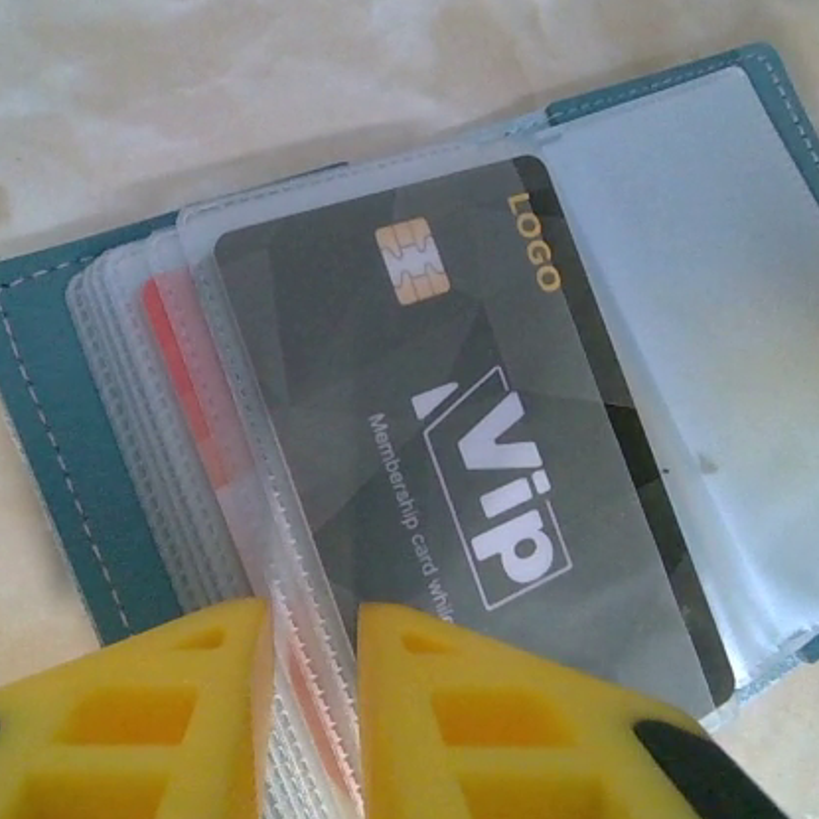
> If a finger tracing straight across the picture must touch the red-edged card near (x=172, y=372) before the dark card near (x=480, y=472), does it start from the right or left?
Left.
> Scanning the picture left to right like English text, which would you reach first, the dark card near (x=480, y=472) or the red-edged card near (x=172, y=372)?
The red-edged card.
